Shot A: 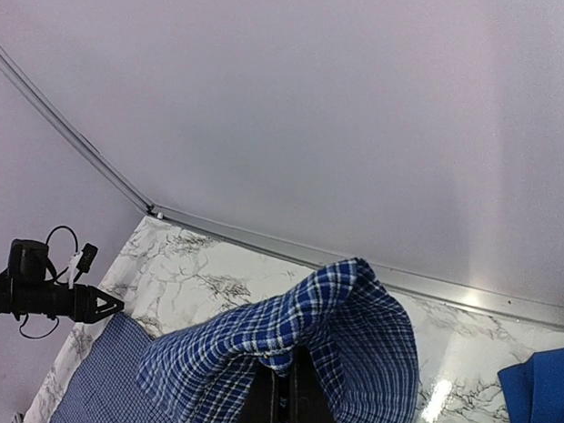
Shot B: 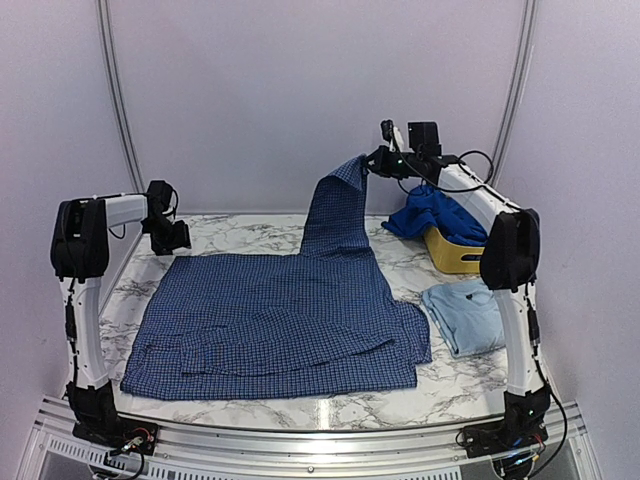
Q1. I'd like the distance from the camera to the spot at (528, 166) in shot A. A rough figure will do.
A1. 155 millimeters or so.

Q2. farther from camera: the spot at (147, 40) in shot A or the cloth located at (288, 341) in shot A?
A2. The spot at (147, 40) in shot A is further.

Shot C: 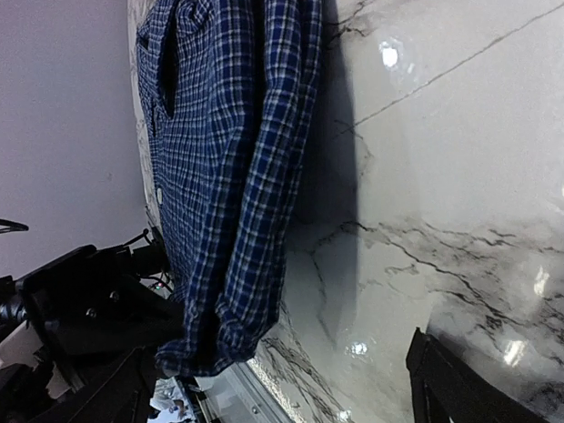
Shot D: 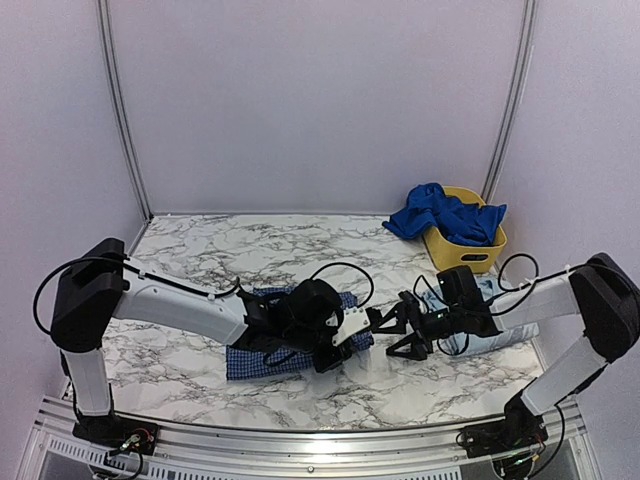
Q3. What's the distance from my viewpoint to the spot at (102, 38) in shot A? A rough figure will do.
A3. Depth: 262 millimeters.

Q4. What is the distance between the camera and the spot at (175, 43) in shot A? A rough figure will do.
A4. Somewhere near 226 millimeters.

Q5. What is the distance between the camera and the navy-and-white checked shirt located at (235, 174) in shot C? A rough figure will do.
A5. Around 107 millimeters.

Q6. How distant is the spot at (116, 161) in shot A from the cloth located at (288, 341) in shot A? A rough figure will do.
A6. My estimate is 680 millimeters.

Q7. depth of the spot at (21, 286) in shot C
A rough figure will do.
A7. It's roughly 130 millimeters from the lens.

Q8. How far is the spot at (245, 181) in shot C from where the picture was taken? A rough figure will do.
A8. Looks like 108 millimeters.

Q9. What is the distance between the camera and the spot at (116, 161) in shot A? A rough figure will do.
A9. 632 millimeters.

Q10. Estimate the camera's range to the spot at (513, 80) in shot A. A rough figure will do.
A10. I'd say 122 millimeters.

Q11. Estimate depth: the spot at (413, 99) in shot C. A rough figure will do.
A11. It's 86 millimeters away.

